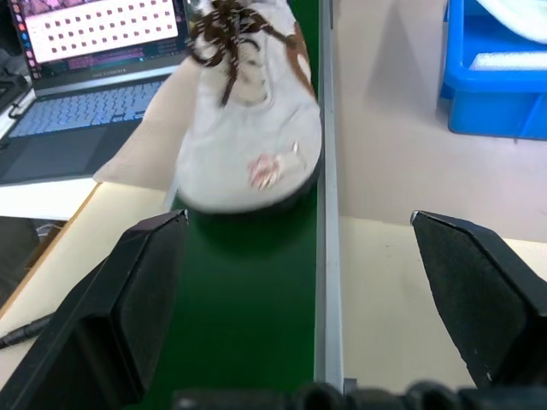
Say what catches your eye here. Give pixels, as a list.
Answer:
- green belt [249,299]

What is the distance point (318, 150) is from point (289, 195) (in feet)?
0.090

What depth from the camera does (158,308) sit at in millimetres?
76

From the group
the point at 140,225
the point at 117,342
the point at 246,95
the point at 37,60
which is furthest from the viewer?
the point at 37,60

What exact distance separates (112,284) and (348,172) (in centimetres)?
21.0

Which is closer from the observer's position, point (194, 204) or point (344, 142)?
point (194, 204)

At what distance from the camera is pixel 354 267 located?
19.1 centimetres

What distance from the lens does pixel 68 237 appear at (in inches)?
10.23

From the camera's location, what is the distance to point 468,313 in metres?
0.075

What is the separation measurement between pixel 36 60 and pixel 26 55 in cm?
1.8

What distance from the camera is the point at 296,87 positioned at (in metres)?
0.178

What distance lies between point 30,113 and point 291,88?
21.16 inches

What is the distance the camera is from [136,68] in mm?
540

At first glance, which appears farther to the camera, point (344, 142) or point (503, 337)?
point (344, 142)

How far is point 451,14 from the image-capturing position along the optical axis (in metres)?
0.285

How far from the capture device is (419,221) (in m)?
0.102

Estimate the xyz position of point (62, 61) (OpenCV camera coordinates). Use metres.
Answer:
(-0.352, -0.244, 0.553)

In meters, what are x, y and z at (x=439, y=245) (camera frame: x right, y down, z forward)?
(0.044, 0.010, 0.090)
